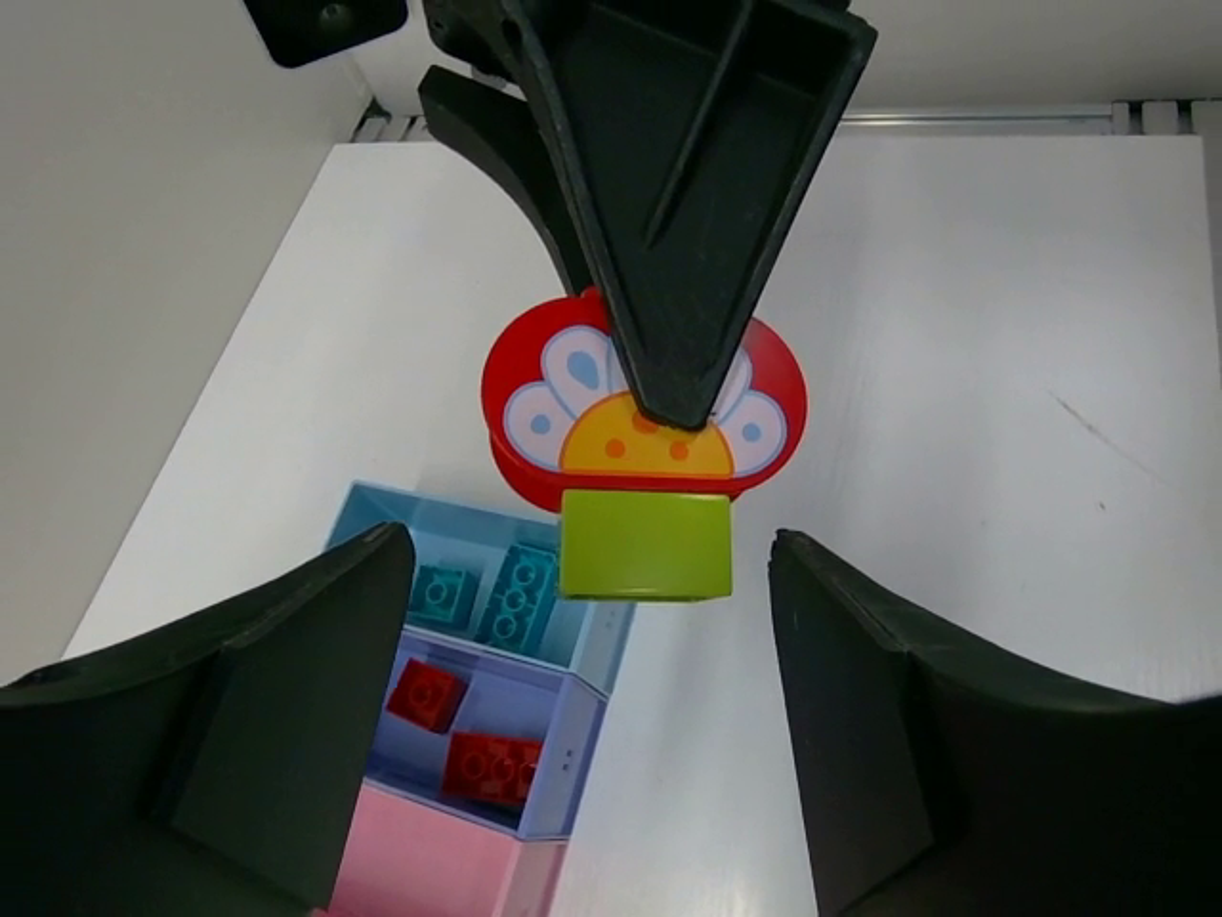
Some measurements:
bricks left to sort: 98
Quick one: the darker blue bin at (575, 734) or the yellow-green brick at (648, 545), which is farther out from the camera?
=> The darker blue bin
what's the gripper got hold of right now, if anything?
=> a toy piece with a flower-like print
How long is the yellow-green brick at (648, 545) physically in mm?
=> 31 millimetres
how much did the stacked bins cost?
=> Can't tell the price of the bins from a photo.
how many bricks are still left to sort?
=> 98 bricks
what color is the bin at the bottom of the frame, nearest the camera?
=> It's pink.
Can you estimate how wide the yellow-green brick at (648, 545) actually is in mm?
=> 20 millimetres
